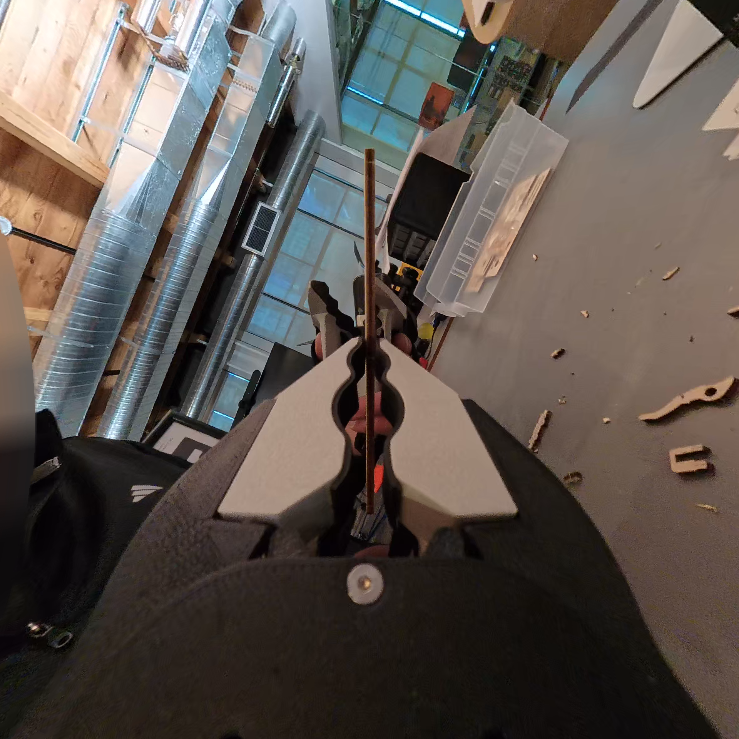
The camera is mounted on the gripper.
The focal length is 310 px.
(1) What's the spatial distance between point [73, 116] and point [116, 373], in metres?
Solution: approx 2.246 m
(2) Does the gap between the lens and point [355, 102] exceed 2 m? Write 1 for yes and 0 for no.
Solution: 1
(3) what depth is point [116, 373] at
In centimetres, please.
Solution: 333.5 cm.
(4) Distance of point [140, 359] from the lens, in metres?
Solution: About 3.089 m from the camera.
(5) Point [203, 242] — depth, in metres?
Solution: Estimated at 3.136 m.
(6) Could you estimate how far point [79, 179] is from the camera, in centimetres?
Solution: Estimated at 249.9 cm.
